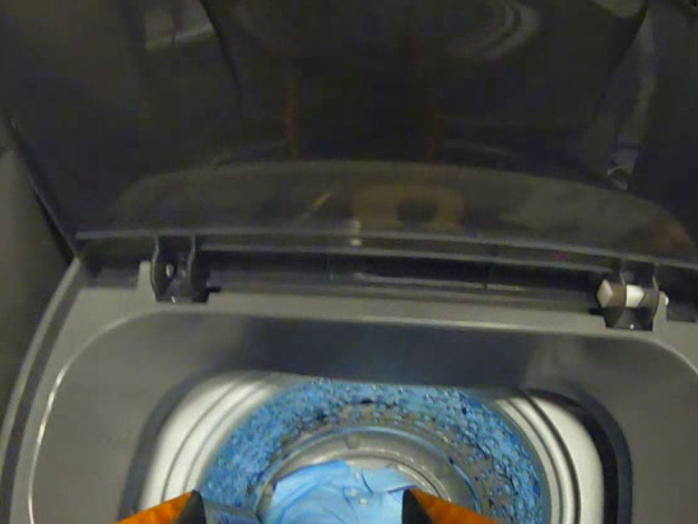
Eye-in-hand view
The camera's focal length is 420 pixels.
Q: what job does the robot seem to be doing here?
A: loading or unloading laundry
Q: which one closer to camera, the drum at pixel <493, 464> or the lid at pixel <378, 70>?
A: The lid.
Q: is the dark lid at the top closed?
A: no, it's open
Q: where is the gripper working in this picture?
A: it's over the open top of a grey washing machine.
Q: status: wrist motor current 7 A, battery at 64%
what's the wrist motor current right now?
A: the wrist motor current is 7 A.
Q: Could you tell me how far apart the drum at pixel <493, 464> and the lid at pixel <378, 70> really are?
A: 0.241 m.
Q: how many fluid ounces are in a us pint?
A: there are 16 fluid ounces in a us pint.
